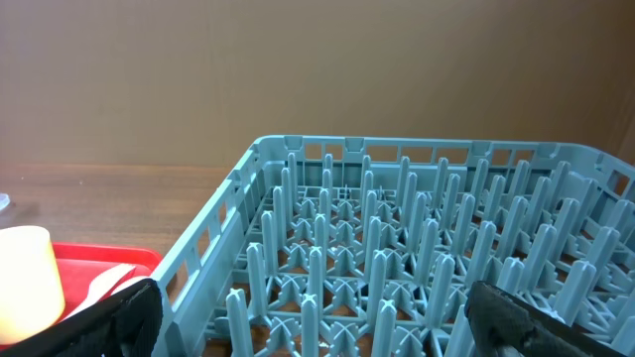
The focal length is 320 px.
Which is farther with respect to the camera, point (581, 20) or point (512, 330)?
point (581, 20)

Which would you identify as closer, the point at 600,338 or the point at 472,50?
the point at 600,338

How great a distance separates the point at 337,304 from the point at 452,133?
41.9 cm

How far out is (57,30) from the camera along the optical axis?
21.99 inches

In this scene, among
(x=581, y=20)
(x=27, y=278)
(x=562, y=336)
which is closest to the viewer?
(x=562, y=336)

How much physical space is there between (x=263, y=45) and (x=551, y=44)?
47.7cm

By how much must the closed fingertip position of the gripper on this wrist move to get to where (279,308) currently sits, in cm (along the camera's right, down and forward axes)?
(-3.4, 9.5, 22.2)

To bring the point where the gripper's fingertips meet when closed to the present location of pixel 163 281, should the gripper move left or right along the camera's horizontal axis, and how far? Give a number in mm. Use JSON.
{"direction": "left", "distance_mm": 104}

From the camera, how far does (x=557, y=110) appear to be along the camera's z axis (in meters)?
0.57

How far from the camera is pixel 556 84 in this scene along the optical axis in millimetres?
550

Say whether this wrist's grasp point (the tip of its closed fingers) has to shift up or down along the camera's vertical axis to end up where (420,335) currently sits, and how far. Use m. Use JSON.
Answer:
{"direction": "down", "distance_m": 0.105}

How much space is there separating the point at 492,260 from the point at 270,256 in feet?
0.81

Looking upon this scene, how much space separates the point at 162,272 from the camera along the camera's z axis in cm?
22.5

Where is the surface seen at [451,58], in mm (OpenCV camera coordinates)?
(233, -203, 541)

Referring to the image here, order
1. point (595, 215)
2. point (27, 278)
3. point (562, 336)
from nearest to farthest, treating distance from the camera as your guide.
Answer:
point (562, 336) → point (27, 278) → point (595, 215)

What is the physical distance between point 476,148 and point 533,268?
19.8cm

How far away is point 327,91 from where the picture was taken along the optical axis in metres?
0.58

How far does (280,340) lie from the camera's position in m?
0.28

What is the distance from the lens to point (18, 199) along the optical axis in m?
0.53

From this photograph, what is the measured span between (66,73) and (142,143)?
17.6cm

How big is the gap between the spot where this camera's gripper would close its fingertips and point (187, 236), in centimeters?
19.9

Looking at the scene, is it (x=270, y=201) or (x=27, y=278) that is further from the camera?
(x=270, y=201)

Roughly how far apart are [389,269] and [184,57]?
19.30 inches

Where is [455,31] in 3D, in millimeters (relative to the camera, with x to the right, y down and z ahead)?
(232, -240, 523)

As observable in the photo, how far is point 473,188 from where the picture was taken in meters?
0.48

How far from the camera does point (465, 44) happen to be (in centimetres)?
53.1

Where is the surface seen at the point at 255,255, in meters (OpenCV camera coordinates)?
(-0.050, 0.066, 0.272)
